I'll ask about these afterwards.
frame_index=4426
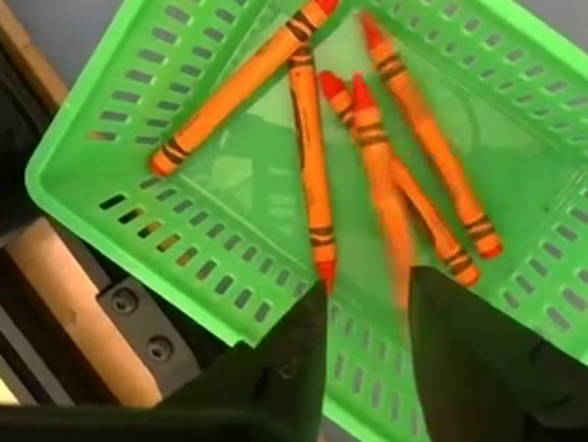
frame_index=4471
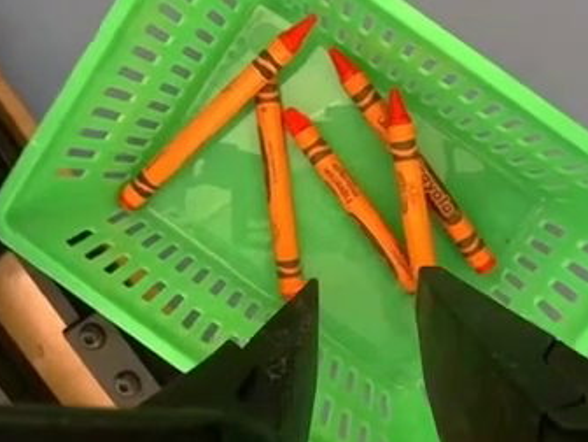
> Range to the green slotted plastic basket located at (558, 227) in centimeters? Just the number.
18.1
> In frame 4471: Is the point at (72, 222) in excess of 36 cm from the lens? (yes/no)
No.
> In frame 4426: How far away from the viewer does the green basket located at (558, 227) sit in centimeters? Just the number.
18.4
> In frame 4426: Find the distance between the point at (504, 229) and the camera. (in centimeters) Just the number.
19.4
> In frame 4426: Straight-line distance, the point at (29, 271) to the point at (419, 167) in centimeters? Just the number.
15.6
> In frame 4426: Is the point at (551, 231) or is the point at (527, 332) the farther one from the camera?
point at (551, 231)
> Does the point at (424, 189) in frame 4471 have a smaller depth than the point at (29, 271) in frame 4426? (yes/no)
Yes.
